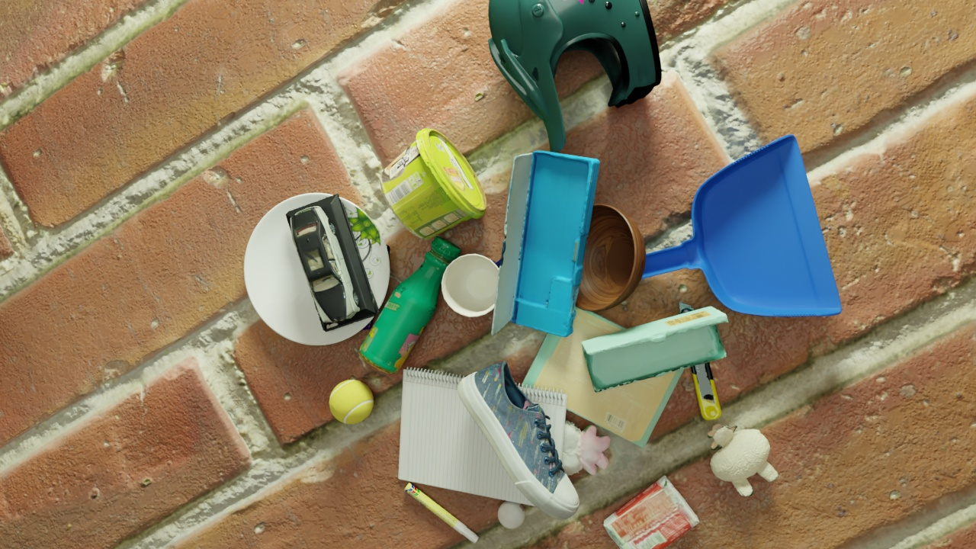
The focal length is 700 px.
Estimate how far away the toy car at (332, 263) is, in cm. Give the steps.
Edge pixels: (313, 202), (353, 322)
Real size across the line of sight ~ 18.4 cm
Size in pixels = sqrt((353 - 313)**2 + (322 - 202)**2) = 126 px
Depth = focal length * real size / size in pixels = 700 * 18.4 / 126 = 102.2 cm
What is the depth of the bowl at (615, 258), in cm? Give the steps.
Edge pixels: (612, 206), (595, 311)
Real size across the line of sight ~ 14.8 cm
Size in pixels = sqrt((612 - 595)**2 + (311 - 206)**2) = 106 px
Depth = focal length * real size / size in pixels = 700 * 14.8 / 106 = 97.7 cm
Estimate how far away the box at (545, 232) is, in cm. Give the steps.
Edge pixels: (558, 153), (531, 328)
Real size across the line of sight ~ 23.3 cm
Size in pixels = sqrt((558 - 531)**2 + (328 - 153)**2) = 177 px
Depth = focal length * real size / size in pixels = 700 * 23.3 / 177 = 92.1 cm
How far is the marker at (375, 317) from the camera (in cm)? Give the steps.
Edge pixels: (391, 246), (367, 330)
Real size across the line of sight ~ 13.2 cm
Size in pixels = sqrt((391 - 367)**2 + (330 - 246)**2) = 87 px
Depth = focal length * real size / size in pixels = 700 * 13.2 / 87 = 106.2 cm
